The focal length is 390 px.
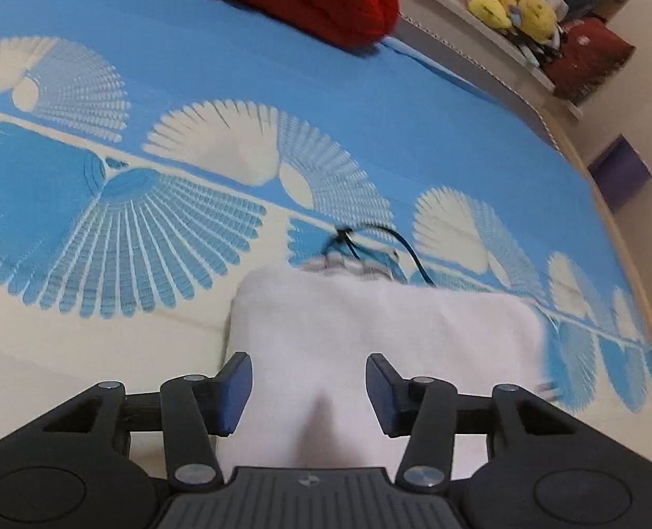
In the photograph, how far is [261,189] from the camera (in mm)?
364

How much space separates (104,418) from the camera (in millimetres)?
71

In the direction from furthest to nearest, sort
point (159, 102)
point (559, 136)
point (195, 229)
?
point (559, 136)
point (159, 102)
point (195, 229)

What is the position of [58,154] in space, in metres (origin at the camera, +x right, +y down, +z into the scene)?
(-0.232, -0.098, 0.271)

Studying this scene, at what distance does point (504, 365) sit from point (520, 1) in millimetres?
1330

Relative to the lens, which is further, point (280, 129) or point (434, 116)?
point (434, 116)

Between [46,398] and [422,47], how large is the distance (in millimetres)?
1032

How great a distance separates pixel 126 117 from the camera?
1.078ft

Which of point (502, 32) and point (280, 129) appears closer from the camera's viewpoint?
point (280, 129)

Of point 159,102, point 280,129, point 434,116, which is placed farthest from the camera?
point 434,116

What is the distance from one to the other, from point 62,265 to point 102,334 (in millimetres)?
61

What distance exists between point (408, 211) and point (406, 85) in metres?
0.36

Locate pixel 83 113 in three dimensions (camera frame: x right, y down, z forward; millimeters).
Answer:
(-233, -148, 304)

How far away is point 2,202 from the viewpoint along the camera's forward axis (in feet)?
0.73

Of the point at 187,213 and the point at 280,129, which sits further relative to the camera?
the point at 280,129

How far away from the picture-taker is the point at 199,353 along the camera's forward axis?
0.25m

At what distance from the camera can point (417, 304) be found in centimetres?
25.5

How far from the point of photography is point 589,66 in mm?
1022

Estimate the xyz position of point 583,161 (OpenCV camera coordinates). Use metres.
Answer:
(0.973, -0.389, 1.194)

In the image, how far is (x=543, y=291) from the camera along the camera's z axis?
52.4 cm

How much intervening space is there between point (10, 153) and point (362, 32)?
586mm

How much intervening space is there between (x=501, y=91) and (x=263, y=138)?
3.224ft

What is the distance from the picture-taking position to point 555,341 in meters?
0.47
